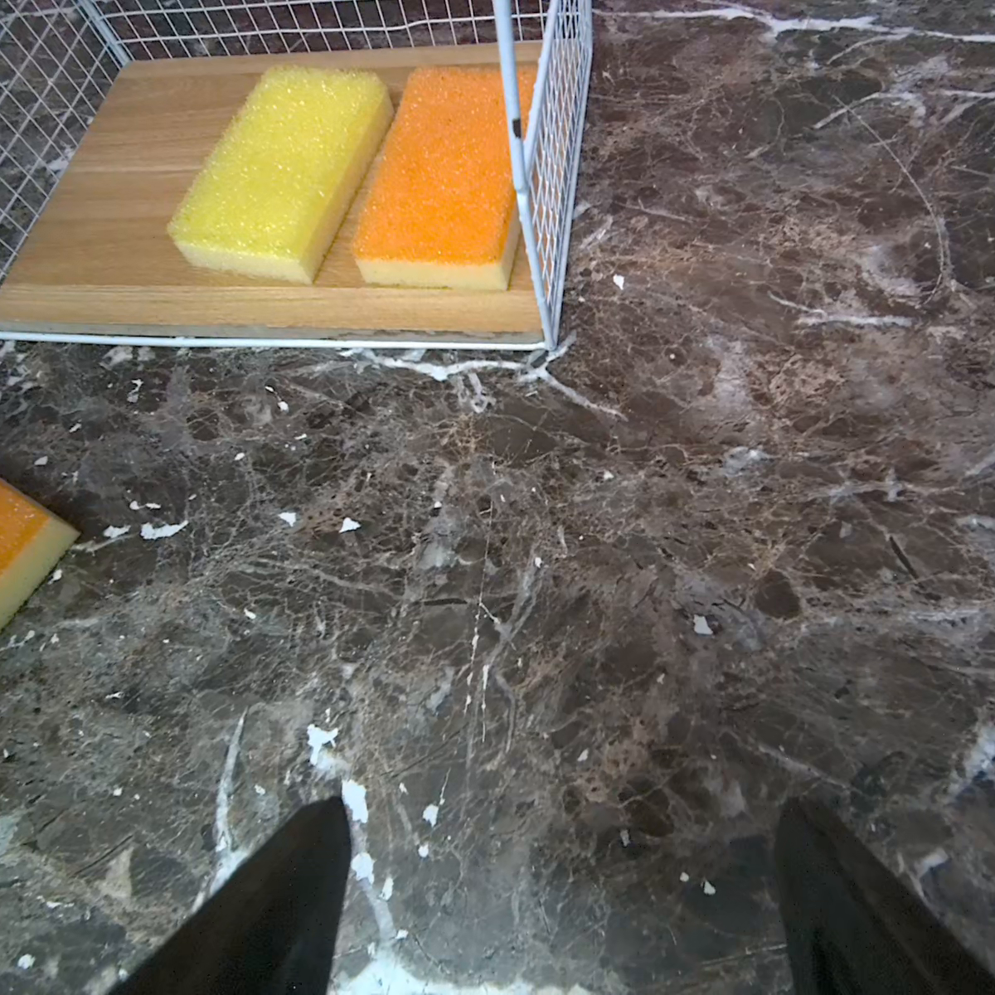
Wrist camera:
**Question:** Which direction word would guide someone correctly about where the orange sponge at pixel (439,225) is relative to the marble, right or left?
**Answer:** left

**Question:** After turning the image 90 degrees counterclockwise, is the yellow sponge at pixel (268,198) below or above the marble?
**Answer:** below

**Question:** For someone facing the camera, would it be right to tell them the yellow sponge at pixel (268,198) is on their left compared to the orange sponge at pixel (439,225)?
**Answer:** no

